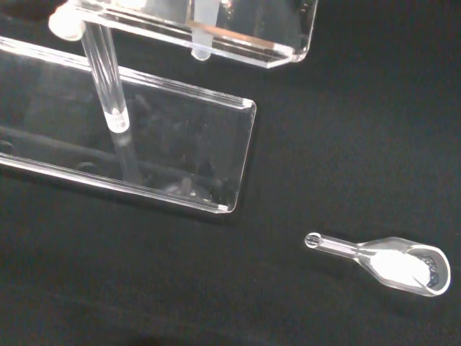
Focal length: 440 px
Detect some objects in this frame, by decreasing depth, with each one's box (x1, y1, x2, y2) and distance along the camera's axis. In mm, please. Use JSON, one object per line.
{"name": "clear glass weighing funnel", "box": [305, 233, 451, 297], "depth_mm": 327}
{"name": "clear glass weighing funnel", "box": [68, 0, 318, 68], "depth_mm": 162}

